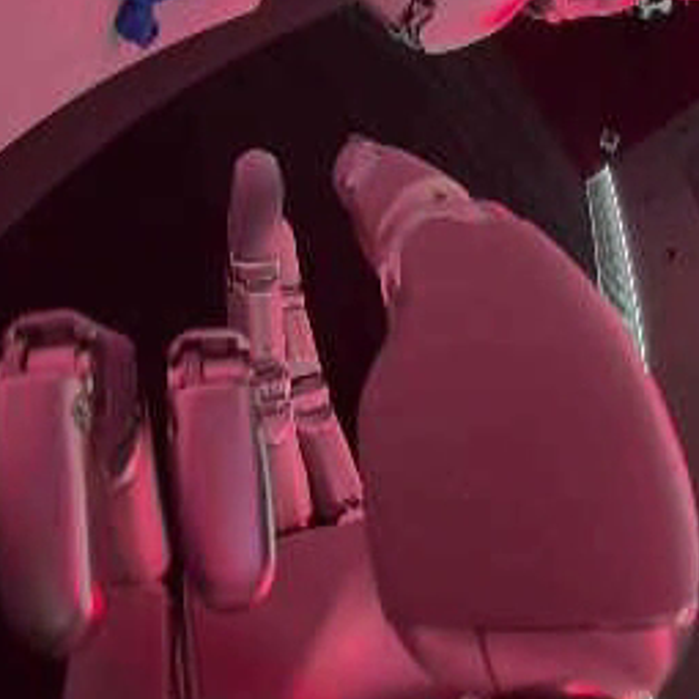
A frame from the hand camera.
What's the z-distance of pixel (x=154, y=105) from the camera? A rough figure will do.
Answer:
26 cm
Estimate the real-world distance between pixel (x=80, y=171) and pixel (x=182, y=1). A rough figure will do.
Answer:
12 cm
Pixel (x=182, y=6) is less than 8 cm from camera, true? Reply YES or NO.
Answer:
NO
